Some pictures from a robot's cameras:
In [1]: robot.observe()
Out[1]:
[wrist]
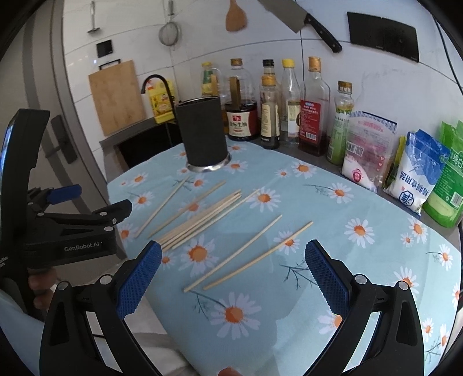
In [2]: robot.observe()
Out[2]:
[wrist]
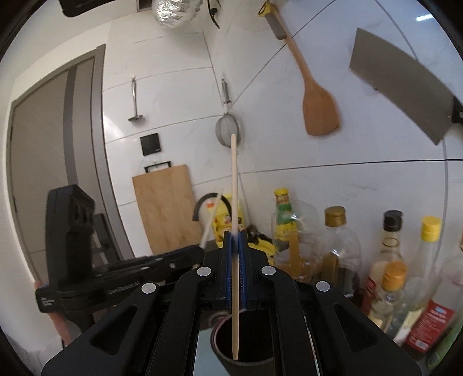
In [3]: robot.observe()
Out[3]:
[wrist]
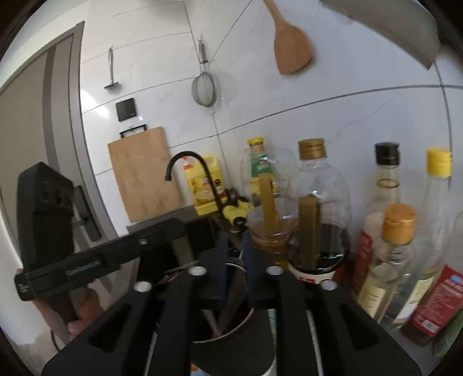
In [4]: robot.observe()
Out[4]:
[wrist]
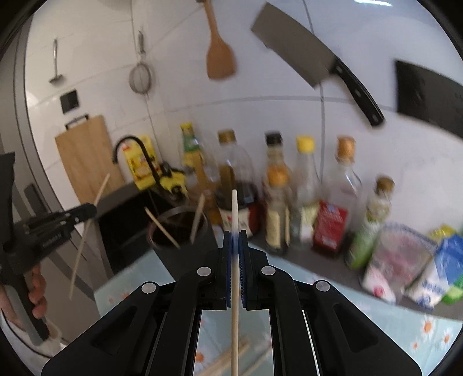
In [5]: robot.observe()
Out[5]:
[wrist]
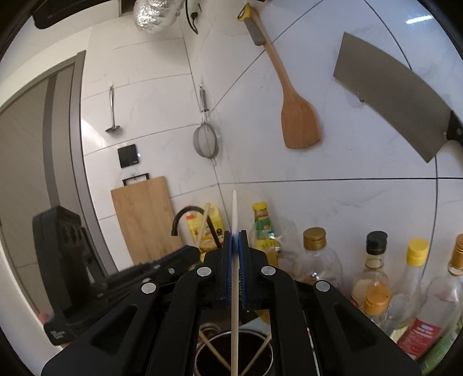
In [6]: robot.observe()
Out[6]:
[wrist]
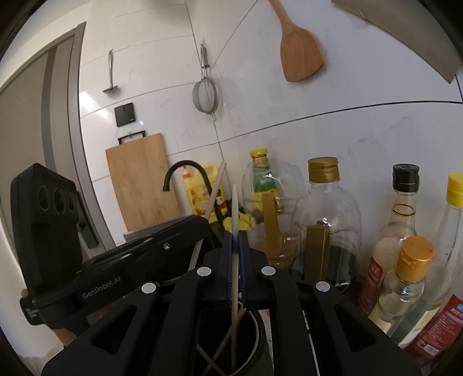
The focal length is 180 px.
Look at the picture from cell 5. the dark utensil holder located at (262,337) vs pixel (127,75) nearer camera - The dark utensil holder located at (262,337).
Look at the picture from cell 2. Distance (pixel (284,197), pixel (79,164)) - 0.913 m.
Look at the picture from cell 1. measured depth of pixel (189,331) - 0.161 m.
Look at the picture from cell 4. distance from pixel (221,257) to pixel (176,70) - 0.595 m.
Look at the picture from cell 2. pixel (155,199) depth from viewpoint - 0.723 m.
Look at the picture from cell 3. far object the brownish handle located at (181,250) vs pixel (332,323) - The brownish handle located at (181,250).
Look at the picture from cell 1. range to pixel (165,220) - 0.310 m.
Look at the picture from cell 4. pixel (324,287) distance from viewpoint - 0.062 m.
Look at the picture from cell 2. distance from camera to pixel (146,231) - 0.716 m.
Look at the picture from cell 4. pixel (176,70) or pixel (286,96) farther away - Pixel (176,70).
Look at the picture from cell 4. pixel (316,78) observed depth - 0.232 m.
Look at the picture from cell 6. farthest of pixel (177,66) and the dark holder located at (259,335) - Pixel (177,66).
